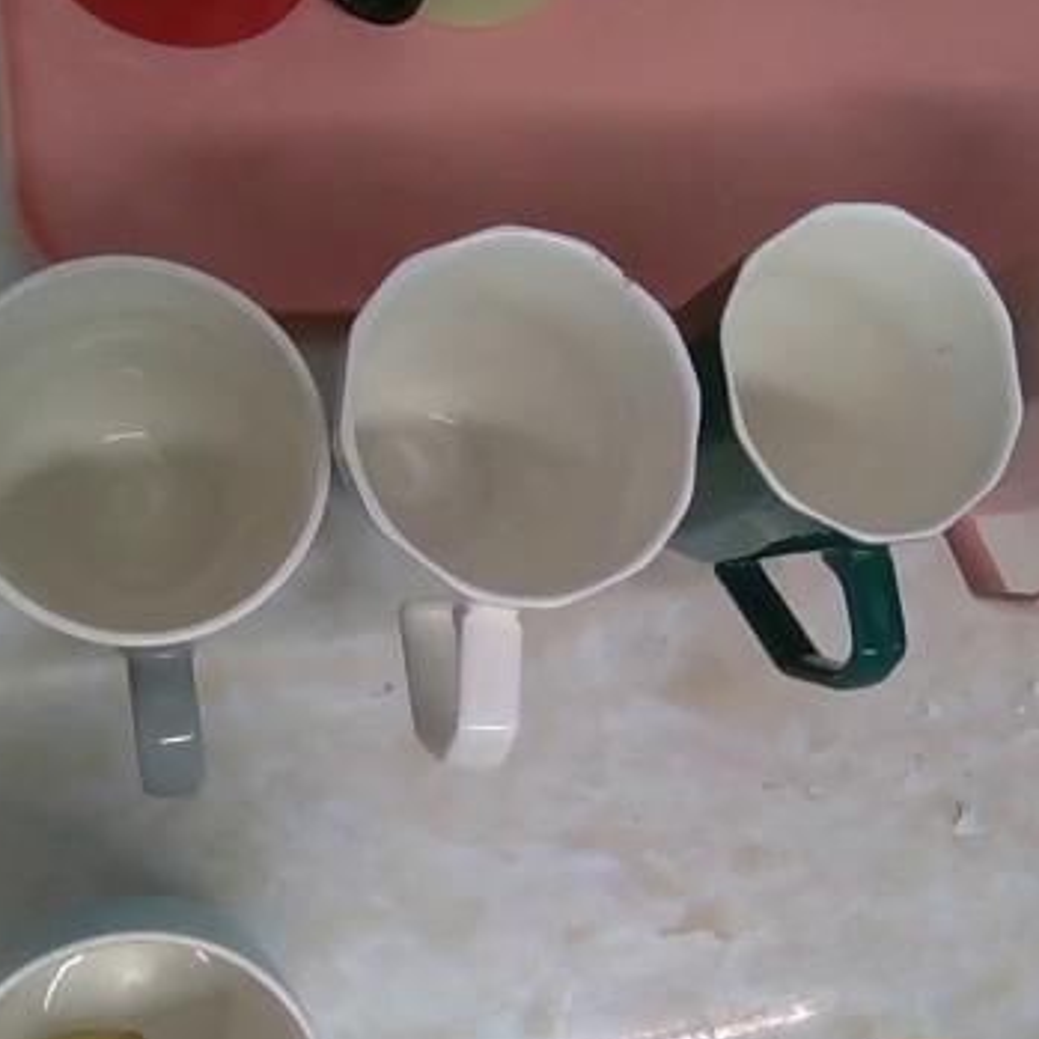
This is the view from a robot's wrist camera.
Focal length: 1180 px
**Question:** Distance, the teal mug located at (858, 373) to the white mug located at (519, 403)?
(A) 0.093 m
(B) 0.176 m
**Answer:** A

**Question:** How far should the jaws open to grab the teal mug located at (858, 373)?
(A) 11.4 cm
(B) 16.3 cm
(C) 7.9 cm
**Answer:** C

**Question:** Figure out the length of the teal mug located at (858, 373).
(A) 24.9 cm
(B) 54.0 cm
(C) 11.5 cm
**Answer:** C

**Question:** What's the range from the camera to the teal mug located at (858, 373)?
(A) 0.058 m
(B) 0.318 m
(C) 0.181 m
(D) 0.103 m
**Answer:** B

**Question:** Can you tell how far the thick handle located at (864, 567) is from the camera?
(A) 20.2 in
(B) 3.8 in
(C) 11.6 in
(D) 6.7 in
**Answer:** C

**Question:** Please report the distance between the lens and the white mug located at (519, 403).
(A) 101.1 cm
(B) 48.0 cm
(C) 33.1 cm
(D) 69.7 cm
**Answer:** C

